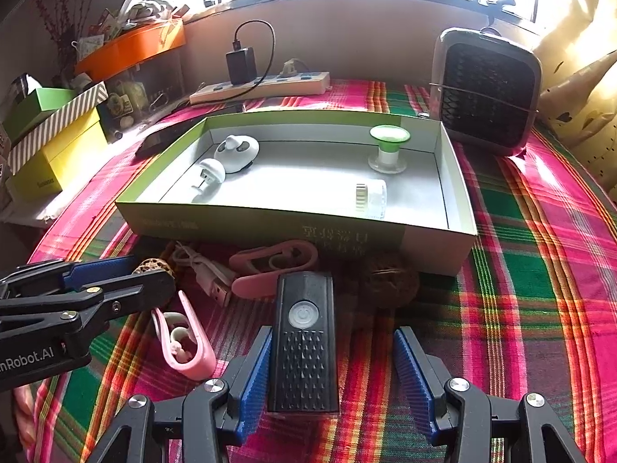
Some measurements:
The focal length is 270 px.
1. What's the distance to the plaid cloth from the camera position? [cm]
12.9
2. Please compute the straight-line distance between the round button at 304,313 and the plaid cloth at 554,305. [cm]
15.4
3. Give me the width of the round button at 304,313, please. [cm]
1.2
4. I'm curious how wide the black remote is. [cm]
2.5
